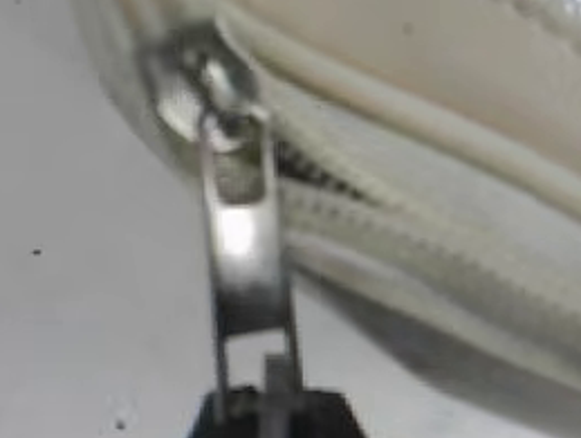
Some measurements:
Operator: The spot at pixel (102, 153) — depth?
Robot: 22.6 centimetres
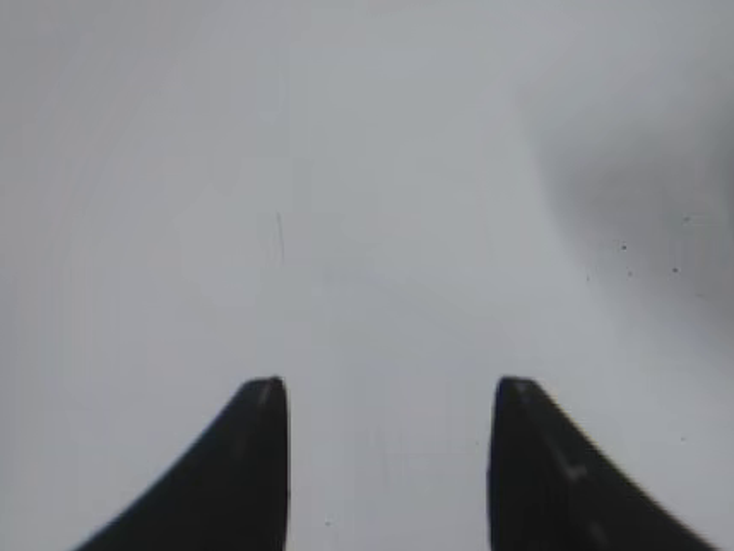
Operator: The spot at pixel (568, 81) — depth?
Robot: 55.9 centimetres
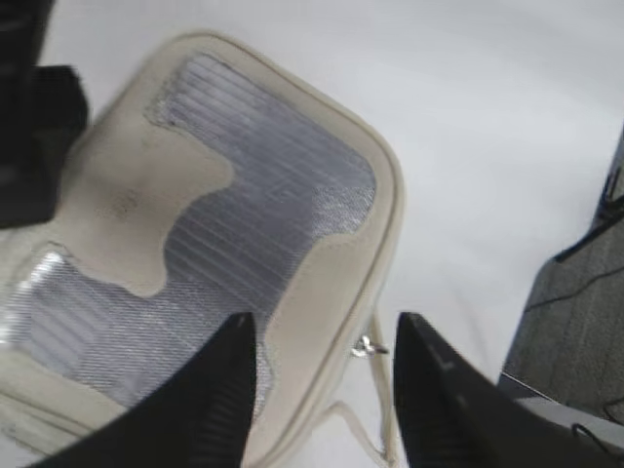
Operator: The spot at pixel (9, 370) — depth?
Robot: 18.2 centimetres
